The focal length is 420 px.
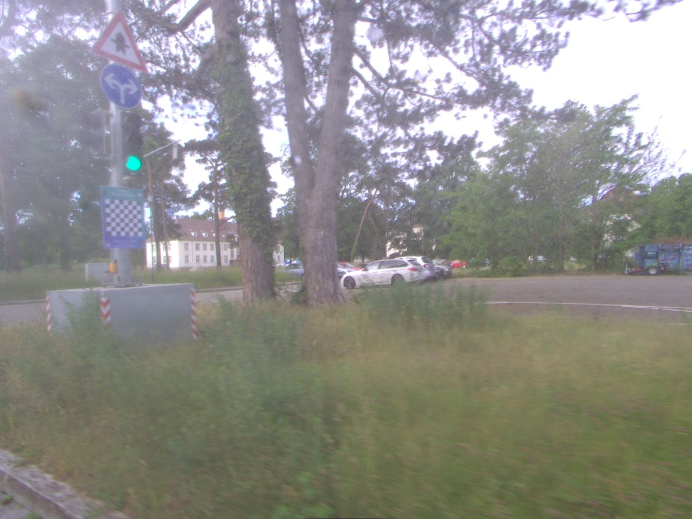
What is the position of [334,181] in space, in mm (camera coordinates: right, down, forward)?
(-269, -1632, 9327)

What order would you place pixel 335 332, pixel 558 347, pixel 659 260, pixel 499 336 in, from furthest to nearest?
pixel 659 260
pixel 335 332
pixel 499 336
pixel 558 347

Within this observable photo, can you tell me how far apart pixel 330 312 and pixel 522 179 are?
71.9 ft

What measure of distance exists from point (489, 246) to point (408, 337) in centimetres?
2498

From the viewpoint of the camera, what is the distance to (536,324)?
637cm

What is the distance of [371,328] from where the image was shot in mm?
6148

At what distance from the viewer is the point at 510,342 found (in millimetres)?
5502

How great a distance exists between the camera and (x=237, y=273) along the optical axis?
1141 inches

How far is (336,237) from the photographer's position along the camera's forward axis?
9.37 meters

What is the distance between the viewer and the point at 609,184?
23503 mm

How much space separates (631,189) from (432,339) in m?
22.5

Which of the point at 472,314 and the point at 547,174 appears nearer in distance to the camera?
the point at 472,314

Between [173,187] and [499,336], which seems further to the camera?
[173,187]

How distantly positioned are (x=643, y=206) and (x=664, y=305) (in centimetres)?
1925

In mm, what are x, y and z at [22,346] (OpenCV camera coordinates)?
(-4137, 1074, 5382)

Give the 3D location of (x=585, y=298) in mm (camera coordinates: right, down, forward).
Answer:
(6388, 1008, 11374)

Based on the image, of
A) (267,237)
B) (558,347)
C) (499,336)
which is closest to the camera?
(558,347)

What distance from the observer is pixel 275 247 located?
8997 mm

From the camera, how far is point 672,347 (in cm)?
484

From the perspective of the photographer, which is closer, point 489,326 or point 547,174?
point 489,326

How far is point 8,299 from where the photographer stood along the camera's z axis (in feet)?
66.5

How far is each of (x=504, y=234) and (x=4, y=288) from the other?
88.2 feet

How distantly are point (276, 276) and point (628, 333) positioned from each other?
6.46 metres
